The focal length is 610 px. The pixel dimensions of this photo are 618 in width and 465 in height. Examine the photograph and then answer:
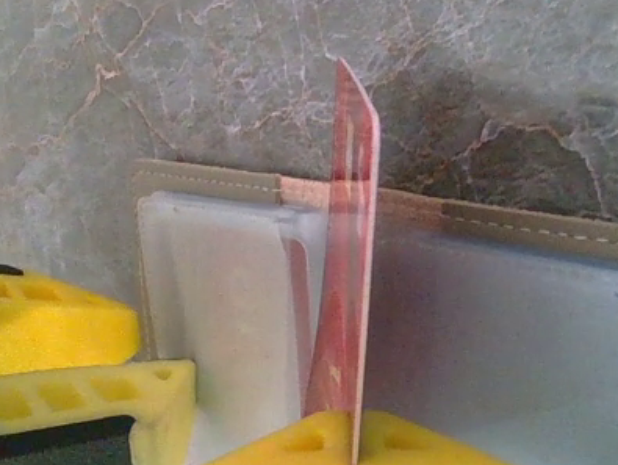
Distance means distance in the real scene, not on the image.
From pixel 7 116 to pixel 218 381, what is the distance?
0.519ft

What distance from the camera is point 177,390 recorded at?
5.69 inches

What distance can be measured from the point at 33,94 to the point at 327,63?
5.76 inches

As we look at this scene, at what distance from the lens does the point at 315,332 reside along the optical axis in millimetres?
128

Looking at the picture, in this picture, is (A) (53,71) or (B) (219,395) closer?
(B) (219,395)

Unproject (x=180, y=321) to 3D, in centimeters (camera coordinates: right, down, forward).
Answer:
(-3.3, 2.3, 16.0)

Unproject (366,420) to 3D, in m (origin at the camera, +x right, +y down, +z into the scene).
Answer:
(0.008, 0.026, 0.087)

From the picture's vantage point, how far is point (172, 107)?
0.558 ft

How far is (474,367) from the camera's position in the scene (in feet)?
0.364

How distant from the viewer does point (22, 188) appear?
248 mm

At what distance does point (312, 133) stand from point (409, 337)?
4.9cm

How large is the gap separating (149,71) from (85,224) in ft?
0.218

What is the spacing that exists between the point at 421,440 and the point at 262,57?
0.096 meters

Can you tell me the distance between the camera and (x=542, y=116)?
0.098 m

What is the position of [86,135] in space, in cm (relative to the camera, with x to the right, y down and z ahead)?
(-7.3, -3.2, 20.6)

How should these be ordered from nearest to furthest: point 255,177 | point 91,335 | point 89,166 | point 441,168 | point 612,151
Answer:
point 612,151, point 441,168, point 255,177, point 91,335, point 89,166

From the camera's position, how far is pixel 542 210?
101 millimetres

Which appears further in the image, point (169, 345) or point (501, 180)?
point (169, 345)

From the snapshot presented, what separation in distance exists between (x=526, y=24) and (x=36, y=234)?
20.7 cm

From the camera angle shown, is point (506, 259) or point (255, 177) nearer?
point (506, 259)

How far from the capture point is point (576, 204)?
9.7 cm

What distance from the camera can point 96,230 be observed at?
0.692 feet

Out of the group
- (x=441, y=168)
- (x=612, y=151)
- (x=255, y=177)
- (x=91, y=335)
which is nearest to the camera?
(x=612, y=151)
